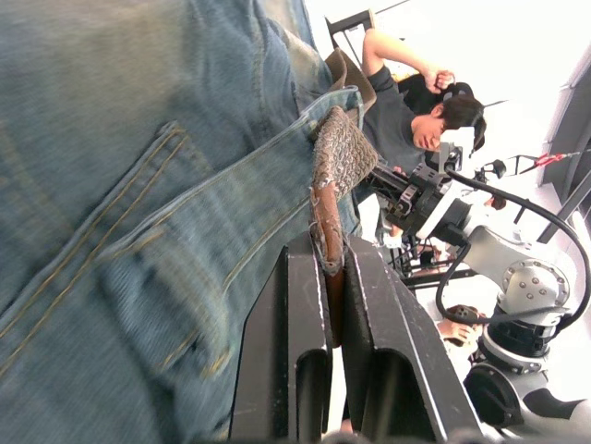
How far from the camera would you say the point at <137, 28> is? Tell me briefly. Answer: About 15.5 cm from the camera.
Are the camera and the point at <298, 18> less than 70 cm apart? Answer: Yes.
Out of the point at <214, 329> and the point at <480, 341>, which one is the farther away? Answer in a sentence. Answer: The point at <480, 341> lies farther out.
How far does the point at <480, 341> sit from the point at <217, 52>? Tell me briefly. Answer: Close to 34.9 cm.
